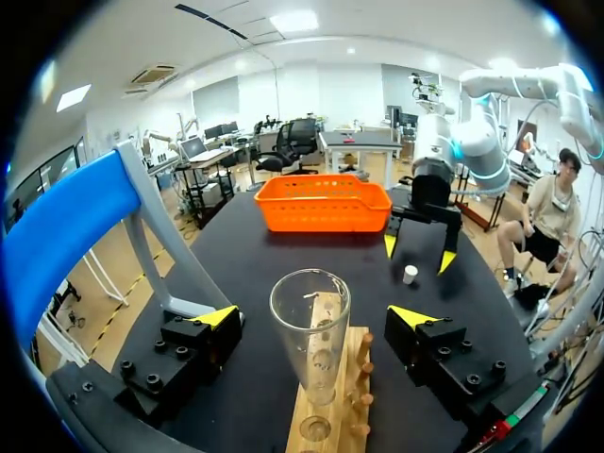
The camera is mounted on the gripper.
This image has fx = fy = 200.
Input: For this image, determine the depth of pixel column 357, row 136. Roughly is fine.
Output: 199 centimetres
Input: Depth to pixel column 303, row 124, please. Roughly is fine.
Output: 290 centimetres
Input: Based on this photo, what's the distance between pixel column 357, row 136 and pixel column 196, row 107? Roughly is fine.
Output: 528 centimetres
